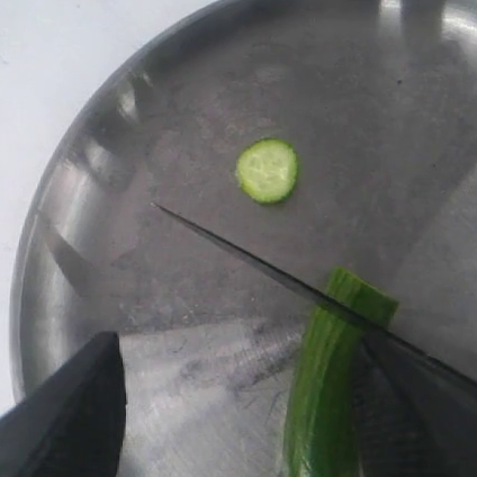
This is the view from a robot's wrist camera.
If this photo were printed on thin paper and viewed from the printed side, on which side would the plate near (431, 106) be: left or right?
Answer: right
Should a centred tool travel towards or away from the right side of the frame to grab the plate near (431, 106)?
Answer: towards
